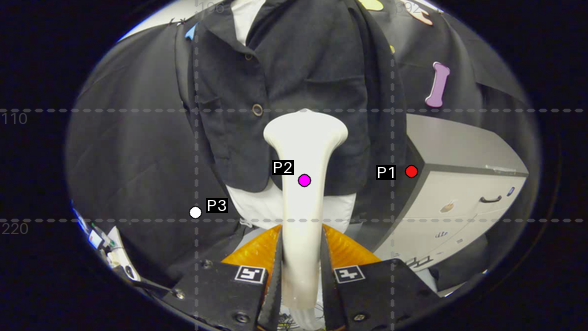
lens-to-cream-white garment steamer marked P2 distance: 129mm
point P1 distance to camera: 230mm
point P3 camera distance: 940mm
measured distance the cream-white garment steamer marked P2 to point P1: 226mm
